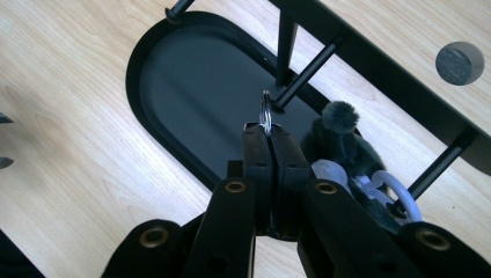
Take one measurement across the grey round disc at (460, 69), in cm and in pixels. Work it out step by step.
True span ≈ 4.9 cm
Endpoints: (460, 42), (460, 85)
Span in the image = 85 - 42 = 43 px
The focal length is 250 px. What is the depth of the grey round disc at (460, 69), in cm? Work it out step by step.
Distance from the camera = focal length * true span / span in the image = 250 * 4.9 / 43 = 28.5 cm
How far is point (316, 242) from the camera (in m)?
0.068
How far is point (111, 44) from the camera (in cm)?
32.1
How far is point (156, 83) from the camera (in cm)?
31.0
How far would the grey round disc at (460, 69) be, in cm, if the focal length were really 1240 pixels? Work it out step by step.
Distance from the camera = focal length * true span / span in the image = 1240 * 4.9 / 43 = 141.3 cm
